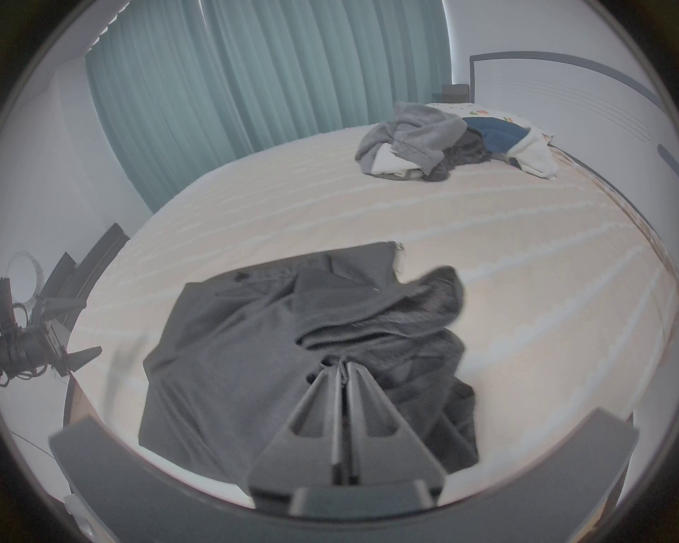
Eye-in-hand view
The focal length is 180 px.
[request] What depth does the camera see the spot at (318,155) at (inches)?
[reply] Roughly 22.1 inches.
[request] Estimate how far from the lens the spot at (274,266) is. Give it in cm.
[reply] About 19.7 centimetres.
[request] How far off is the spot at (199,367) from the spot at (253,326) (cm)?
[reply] Around 6.1 centimetres, point to point.
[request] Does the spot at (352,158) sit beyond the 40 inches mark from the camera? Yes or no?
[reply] No
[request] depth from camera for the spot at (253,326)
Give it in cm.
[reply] About 13.0 centimetres from the camera.
